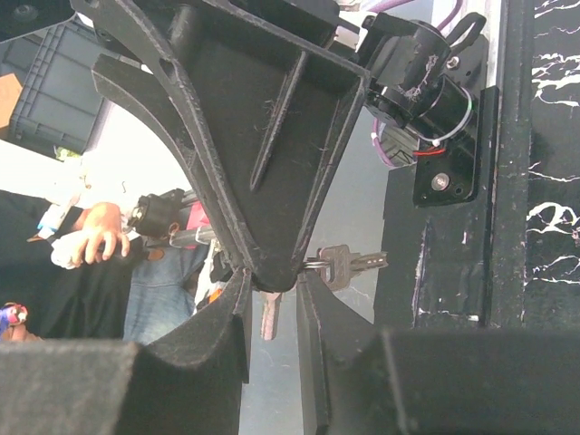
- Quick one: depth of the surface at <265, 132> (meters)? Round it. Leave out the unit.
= 0.14
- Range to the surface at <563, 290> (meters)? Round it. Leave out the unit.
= 0.30
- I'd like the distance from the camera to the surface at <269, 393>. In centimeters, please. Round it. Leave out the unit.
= 53
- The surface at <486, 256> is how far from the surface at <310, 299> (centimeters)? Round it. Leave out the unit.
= 31
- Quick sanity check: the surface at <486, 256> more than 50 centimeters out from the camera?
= No
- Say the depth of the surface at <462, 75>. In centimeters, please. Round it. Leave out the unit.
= 45
